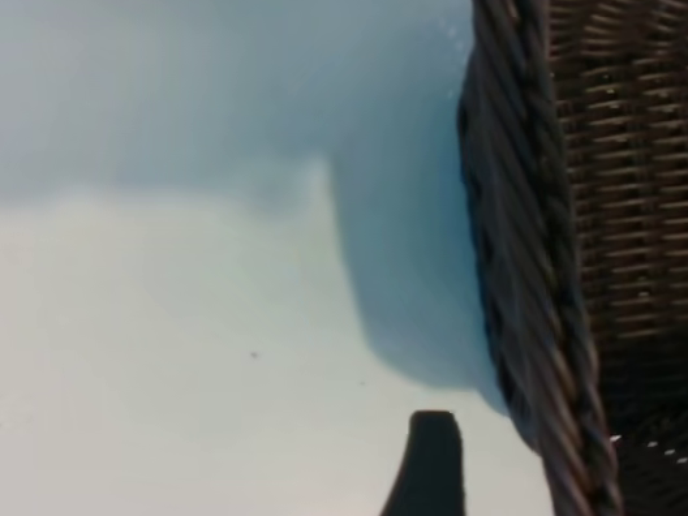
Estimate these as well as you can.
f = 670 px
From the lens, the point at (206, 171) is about 21.3 centimeters away.
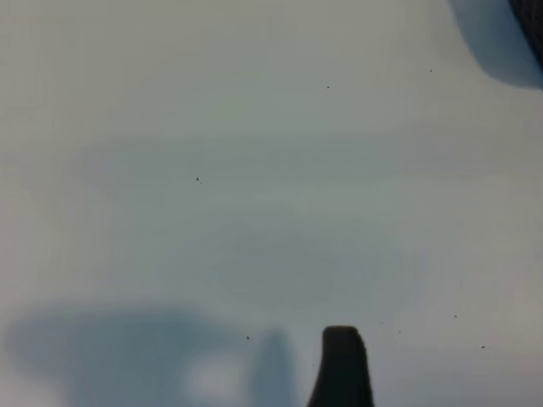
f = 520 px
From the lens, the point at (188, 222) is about 31.3 centimeters away.
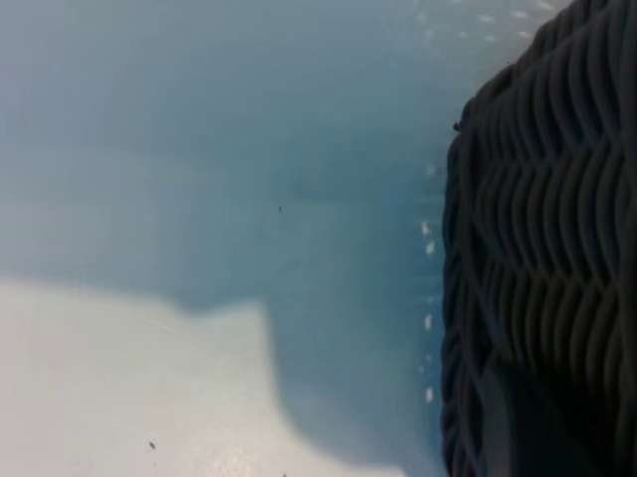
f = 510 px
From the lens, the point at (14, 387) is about 13.0 centimeters away.
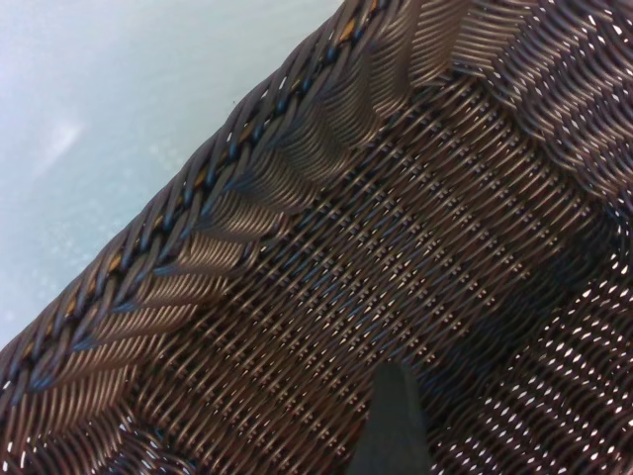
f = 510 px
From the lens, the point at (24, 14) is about 24.3 centimeters away.
